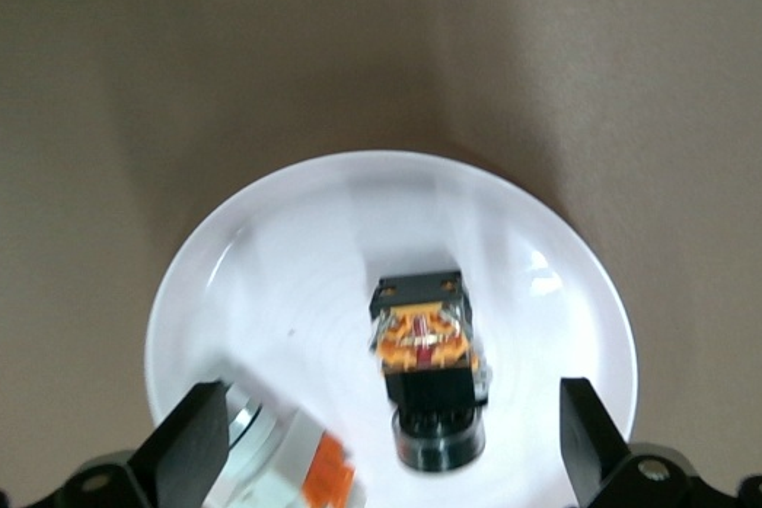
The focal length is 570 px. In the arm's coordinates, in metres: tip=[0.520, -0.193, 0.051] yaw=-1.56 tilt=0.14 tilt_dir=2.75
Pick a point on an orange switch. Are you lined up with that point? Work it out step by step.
Orange switch: pixel (427, 342)
Going straight down, the gripper lands at: (402, 336)
Gap right in the image ≈ 0.008 m
Gap up in the image ≈ -0.002 m
Image right, in the arm's axes = (cos(yaw), sin(yaw)) = (cos(-1.56), sin(-1.56)) = (0.011, -1.000)
Image up, in the arm's axes = (-sin(yaw), cos(yaw)) = (1.000, 0.011)
Move = gap right × image right + gap up × image up = 0.008 × (0.011, -1.000) + (-0.002) × (1.000, 0.011) = (-0.002, -0.008) m
New position = tip + move = (0.520, -0.193) + (-0.002, -0.008) = (0.518, -0.201) m
Distance to move = √((-0.002)² + (-0.008)²) = 0.008 m
Lined up (within 0.02 m)? 0.008 < 0.02, so yes
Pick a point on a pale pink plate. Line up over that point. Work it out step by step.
Pale pink plate: pixel (573, 299)
Going straight down, the gripper lands at: (402, 336)
Gap right in the image ≈ 0.062 m
Gap up in the image ≈ 0.003 m
Image right, in the arm's axes = (cos(yaw), sin(yaw)) = (cos(-1.56), sin(-1.56)) = (0.011, -1.000)
Image up, in the arm's axes = (-sin(yaw), cos(yaw)) = (1.000, 0.011)
Move = gap right × image right + gap up × image up = 0.062 × (0.011, -1.000) + 0.003 × (1.000, 0.011) = (0.004, -0.062) m
New position = tip + move = (0.520, -0.193) + (0.004, -0.062) = (0.524, -0.255) m
Distance to move = √(0.004² + (-0.062)²) = 0.062 m
Lined up before the move (within 0.02 m)? 0.062 ≥ 0.02, so no
